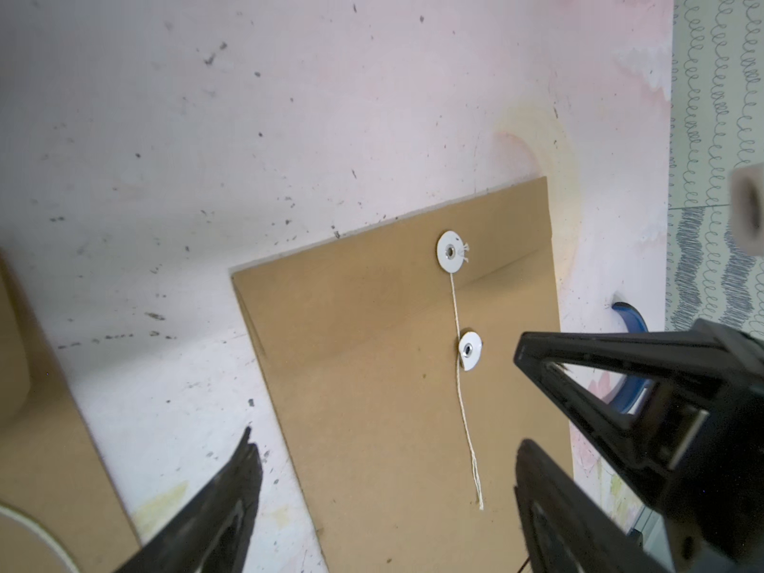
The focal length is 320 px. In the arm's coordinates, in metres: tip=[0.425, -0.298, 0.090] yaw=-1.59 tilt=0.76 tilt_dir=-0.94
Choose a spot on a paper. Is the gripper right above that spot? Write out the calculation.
Paper: pixel (473, 461)
Going straight down, the gripper lands at: (303, 391)
Offset right in the image ~ 0.122 m
Offset up in the image ~ -0.075 m
Image right, in the arm's axes = (cos(yaw), sin(yaw)) = (cos(-1.59), sin(-1.59)) = (-0.019, -1.000)
Image up, in the arm's axes = (-sin(yaw), cos(yaw)) = (1.000, -0.019)
Move = offset right * image right + offset up * image up = 0.122 * (-0.019, -1.000) + (-0.075) * (1.000, -0.019) = (-0.077, -0.121) m
Goal = tip + move = (0.425, -0.298) + (-0.077, -0.121) = (0.348, -0.419) m
Distance to move = sqrt((-0.077)**2 + (-0.121)**2) = 0.143 m
Lined up (within 0.02 m)? 0.143 >= 0.02, so no
